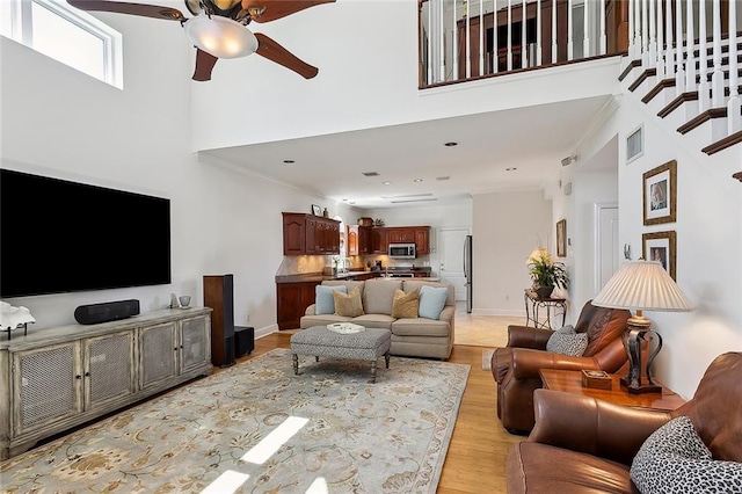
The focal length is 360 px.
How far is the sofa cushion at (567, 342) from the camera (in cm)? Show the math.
Opposite edges: (546, 343), (588, 343)
Real span ≈ 32.3 cm
Span in pixels = 588 - 546 = 42 px
Distance = focal length * real span / span in pixels = 360 * 32.3 / 42 = 276.9 cm
